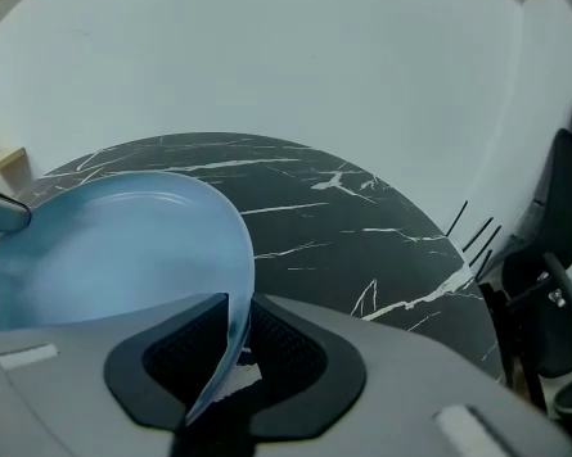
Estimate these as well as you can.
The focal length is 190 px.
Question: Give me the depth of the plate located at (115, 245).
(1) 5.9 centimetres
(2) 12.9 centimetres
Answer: (2) 12.9 centimetres

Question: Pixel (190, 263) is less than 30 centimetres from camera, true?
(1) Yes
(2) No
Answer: (1) Yes

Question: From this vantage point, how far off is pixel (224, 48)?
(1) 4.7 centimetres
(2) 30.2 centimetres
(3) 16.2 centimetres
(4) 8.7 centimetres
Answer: (2) 30.2 centimetres

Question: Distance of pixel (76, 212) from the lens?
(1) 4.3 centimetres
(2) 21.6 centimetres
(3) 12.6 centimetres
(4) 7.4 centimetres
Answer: (3) 12.6 centimetres

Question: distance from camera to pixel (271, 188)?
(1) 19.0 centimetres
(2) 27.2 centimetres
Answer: (2) 27.2 centimetres

